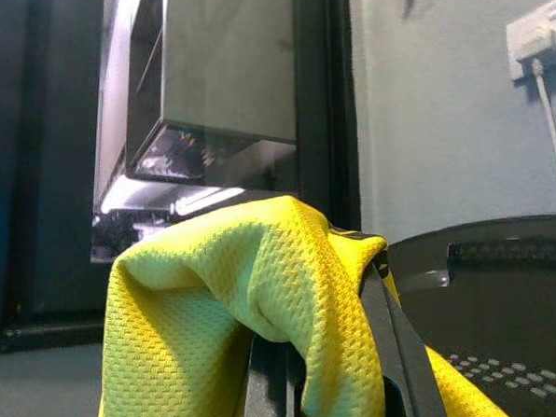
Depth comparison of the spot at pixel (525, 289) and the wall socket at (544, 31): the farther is the wall socket at (544, 31).
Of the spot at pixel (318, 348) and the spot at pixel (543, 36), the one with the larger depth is the spot at pixel (543, 36).
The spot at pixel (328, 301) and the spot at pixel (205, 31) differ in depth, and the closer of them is the spot at pixel (328, 301).
